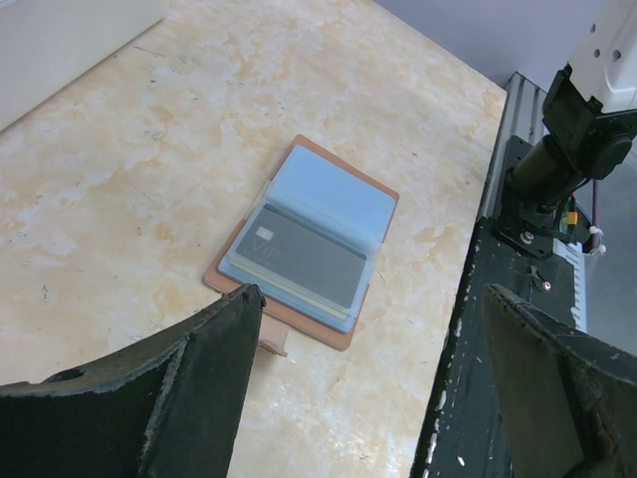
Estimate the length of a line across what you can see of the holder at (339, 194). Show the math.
Actual size ≈ 9.9 cm
Edge pixels: (246, 218), (366, 291)
Apparent size = √((366 - 246)² + (291 - 218)²) = 140 px
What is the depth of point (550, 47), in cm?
67.7
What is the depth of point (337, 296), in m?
0.295
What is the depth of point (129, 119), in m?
0.317
